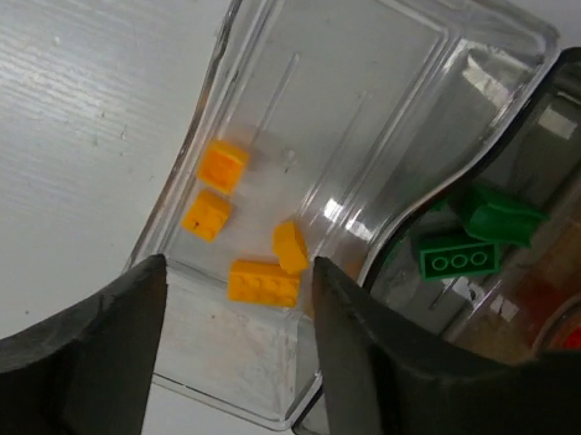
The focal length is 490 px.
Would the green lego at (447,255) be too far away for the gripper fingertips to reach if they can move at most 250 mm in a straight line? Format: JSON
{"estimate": false}
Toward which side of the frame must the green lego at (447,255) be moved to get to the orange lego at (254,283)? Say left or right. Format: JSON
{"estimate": "left"}
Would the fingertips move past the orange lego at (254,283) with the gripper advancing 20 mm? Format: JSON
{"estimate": false}
